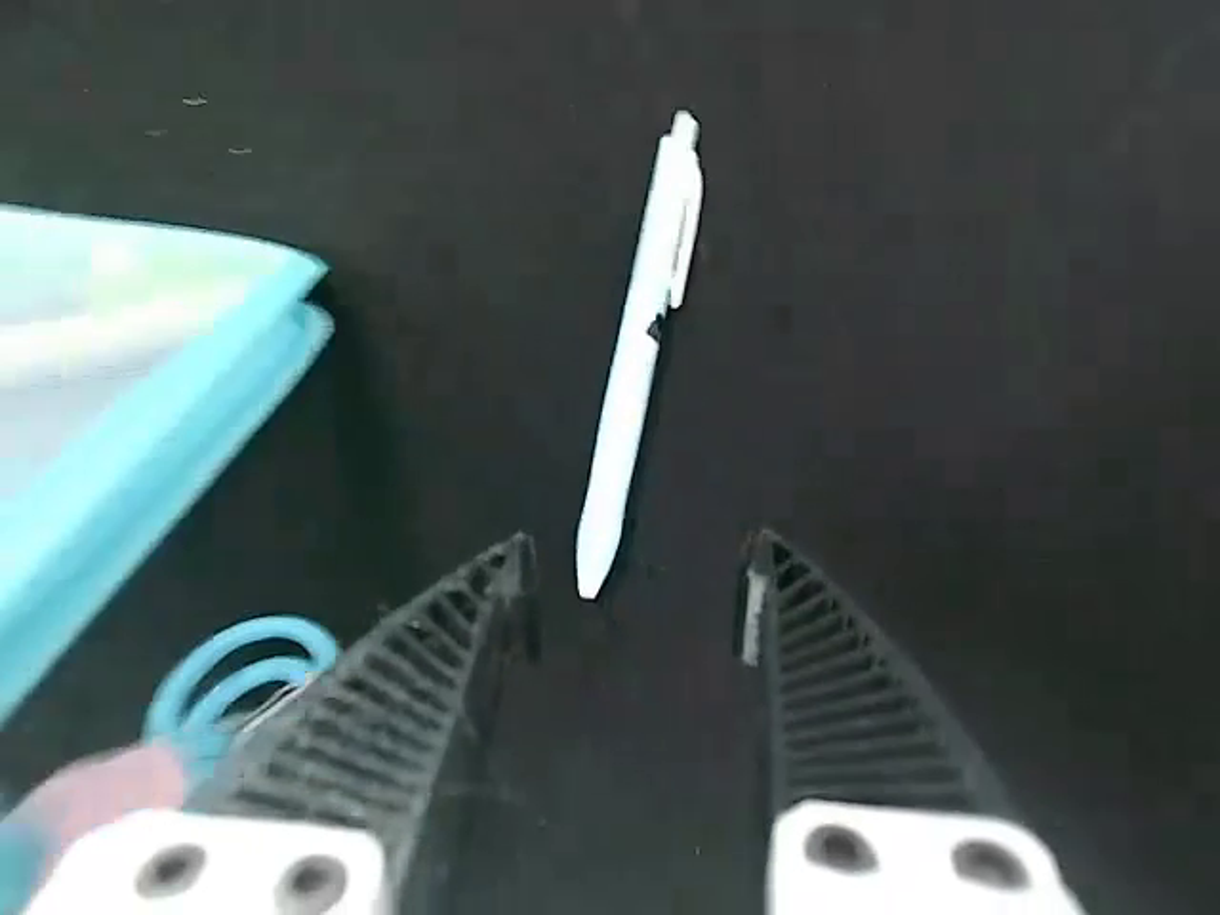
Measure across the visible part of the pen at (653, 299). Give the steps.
Real size ≈ 15.0 cm
Opposite edges: (590, 598), (692, 117)
Size in pixels = √((692 − 590)² + (598 − 117)²) = 492 px
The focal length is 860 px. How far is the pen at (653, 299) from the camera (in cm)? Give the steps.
Distance = focal length × real size ÷ size in pixels = 860 × 15.0 ÷ 492 = 26.2 cm
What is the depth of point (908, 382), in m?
0.25
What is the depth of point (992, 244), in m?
0.26
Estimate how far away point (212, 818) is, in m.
0.08
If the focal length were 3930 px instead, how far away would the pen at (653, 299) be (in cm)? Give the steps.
Distance = focal length × real size ÷ size in pixels = 3930 × 15.0 ÷ 492 = 119.8 cm
